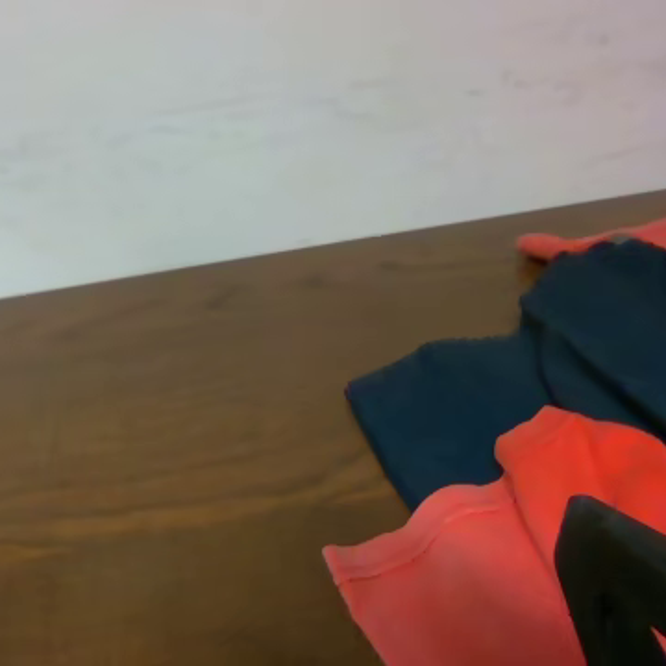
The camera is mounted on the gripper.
Prompt: right shift needed to reach the navy T-shirt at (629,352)?
1. Yes
2. No
Response: 1

Prompt: What's the depth of the navy T-shirt in this frame?
1. 33 cm
2. 16 cm
3. 69 cm
4. 8 cm
Response: 1

